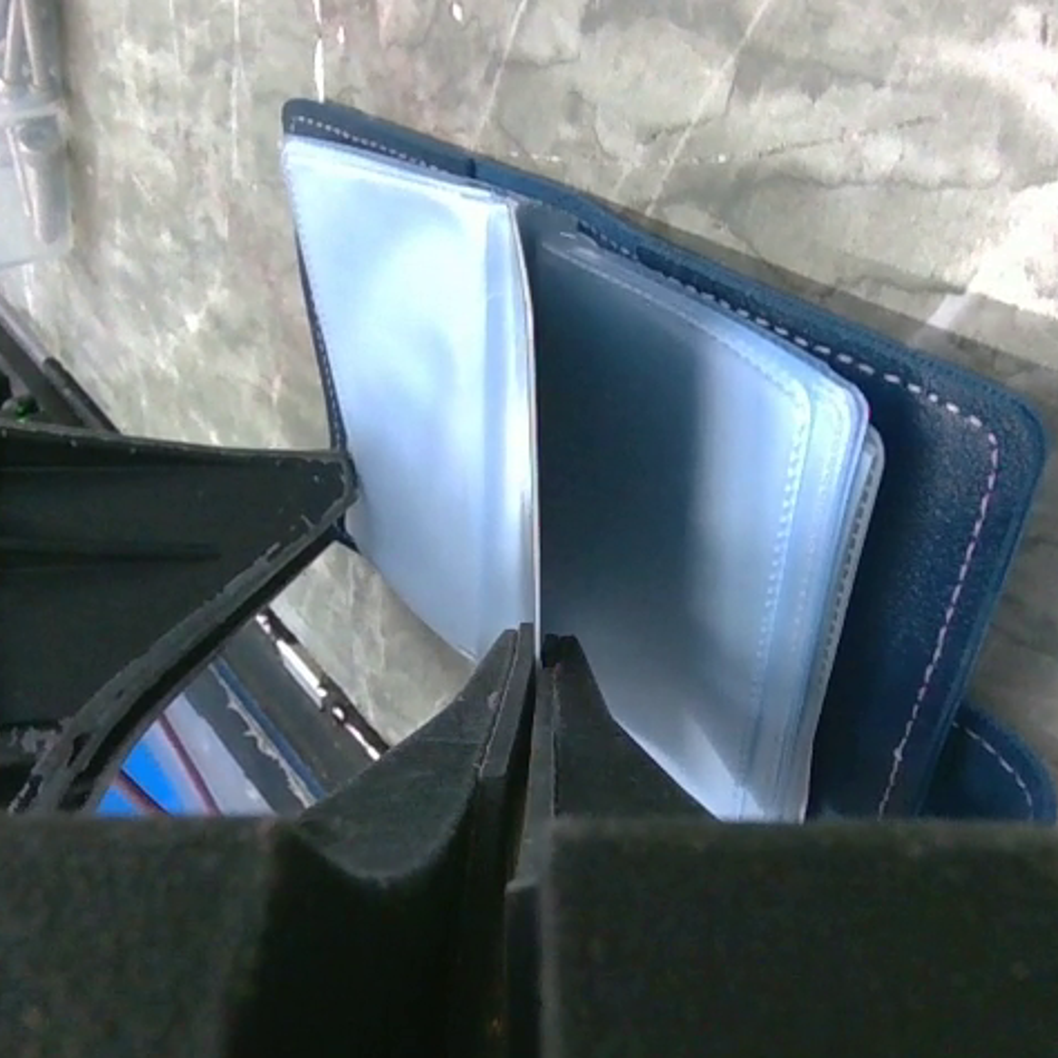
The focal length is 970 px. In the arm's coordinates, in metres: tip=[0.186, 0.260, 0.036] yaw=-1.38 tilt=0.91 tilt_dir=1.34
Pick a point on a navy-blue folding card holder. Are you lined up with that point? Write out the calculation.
Navy-blue folding card holder: at (918, 757)
Spot straight below the gripper: (620, 611)
Error right in the image ≈ 0.053 m
Error up in the image ≈ 0.006 m, after correcting for the viewing angle (in raw pixels, the point is below the landing spot)
Image right, in the arm's axes = (cos(yaw), sin(yaw)) = (cos(-1.38), sin(-1.38)) = (0.190, -0.982)
Image up, in the arm's axes = (-sin(yaw), cos(yaw)) = (0.982, 0.190)
Move = error right × image right + error up × image up = 0.053 × (0.190, -0.982) + 0.006 × (0.982, 0.190) = (0.016, -0.051) m
New position = tip + move = (0.186, 0.260) + (0.016, -0.051) = (0.202, 0.209) m
Distance to move = √(0.016² + (-0.051)²) = 0.053 m
Lined up (within 0.02 m)? 0.053 ≥ 0.02, so no
